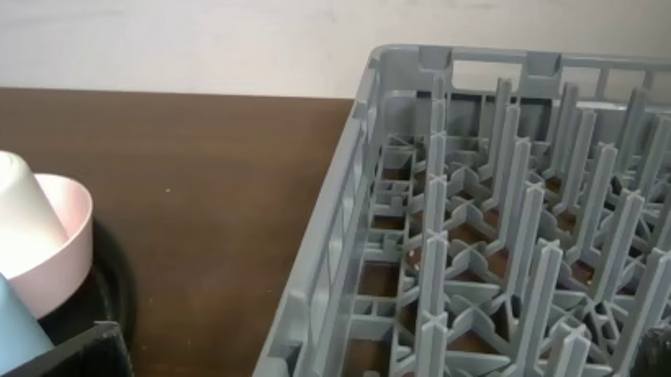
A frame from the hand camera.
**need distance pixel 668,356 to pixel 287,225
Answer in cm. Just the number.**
34.8

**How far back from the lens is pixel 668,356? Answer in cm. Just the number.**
8.1

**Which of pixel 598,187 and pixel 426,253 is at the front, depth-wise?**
pixel 426,253

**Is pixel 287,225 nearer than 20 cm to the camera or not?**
no

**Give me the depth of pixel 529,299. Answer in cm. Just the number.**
26.0

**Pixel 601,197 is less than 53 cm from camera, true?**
yes

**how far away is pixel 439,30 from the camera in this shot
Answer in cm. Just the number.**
56.4

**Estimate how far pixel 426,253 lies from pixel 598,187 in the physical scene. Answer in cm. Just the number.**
16.8

